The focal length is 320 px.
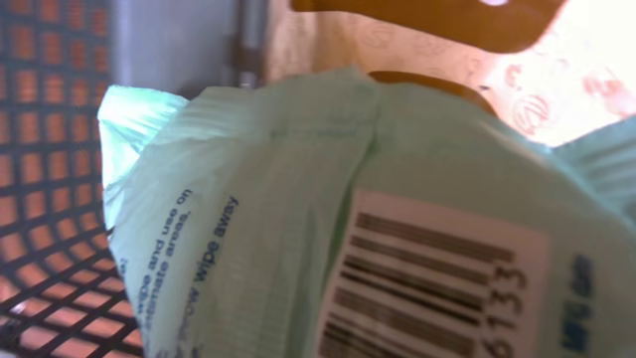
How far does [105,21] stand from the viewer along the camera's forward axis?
0.329 meters
